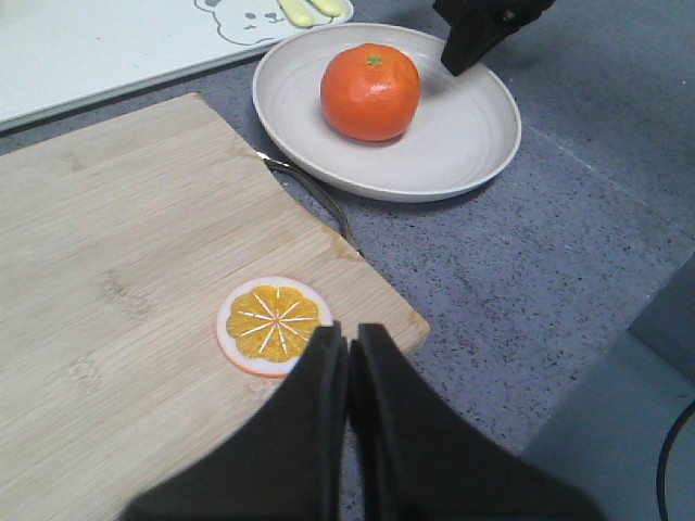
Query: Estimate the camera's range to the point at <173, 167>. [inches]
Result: 13.1in
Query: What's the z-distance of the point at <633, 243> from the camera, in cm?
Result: 37.1cm
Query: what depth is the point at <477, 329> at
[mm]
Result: 308mm
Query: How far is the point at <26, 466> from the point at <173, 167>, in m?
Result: 0.180m
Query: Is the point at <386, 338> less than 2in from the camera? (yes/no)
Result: no
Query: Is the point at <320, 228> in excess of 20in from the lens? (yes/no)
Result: no
